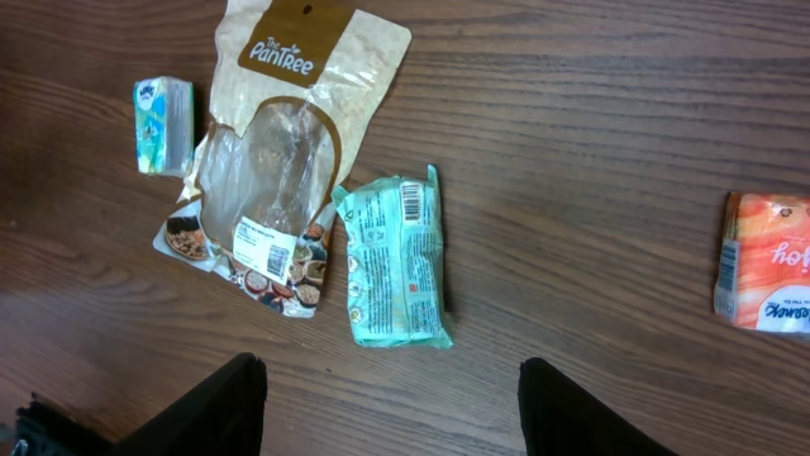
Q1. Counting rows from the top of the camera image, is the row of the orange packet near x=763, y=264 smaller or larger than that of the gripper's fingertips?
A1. Smaller.

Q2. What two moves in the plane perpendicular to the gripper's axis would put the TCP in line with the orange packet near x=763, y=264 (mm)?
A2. Right: 191 mm; down: 37 mm.

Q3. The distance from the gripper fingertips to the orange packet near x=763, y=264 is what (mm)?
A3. 227 mm.

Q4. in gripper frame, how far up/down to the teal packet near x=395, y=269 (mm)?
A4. Down: 76 mm.

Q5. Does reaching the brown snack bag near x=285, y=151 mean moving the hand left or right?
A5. Left.

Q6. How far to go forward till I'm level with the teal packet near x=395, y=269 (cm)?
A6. 17.8 cm.

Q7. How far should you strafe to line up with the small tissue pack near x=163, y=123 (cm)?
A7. Left: 18.3 cm.

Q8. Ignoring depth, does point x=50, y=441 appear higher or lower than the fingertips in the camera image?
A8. Lower.

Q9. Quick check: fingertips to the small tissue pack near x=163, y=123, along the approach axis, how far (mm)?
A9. 243 mm.

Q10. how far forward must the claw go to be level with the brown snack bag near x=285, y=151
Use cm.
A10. 21.4 cm.

